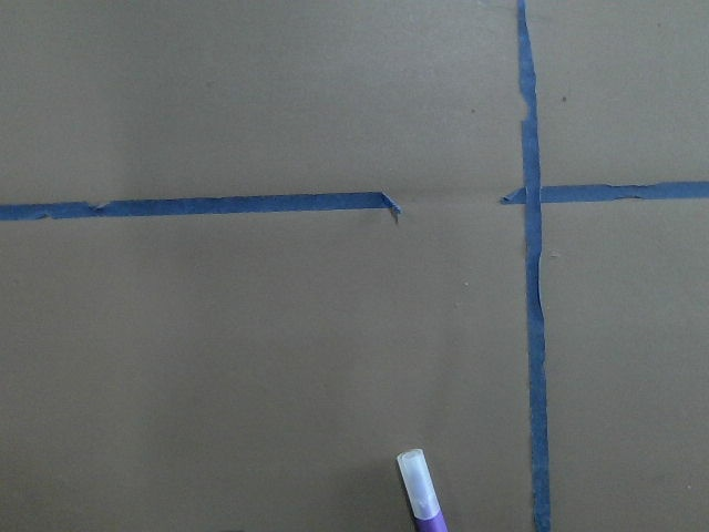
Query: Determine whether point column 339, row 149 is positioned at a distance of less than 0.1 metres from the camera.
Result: No
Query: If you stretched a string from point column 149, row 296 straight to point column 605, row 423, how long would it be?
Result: About 0.285 metres
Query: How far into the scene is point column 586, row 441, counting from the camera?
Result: About 0.305 metres
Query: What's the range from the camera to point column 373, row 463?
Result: About 0.307 metres
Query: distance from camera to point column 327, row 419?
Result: About 0.309 metres
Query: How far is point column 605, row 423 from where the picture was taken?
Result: About 0.305 metres
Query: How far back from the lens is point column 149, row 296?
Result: About 0.313 metres
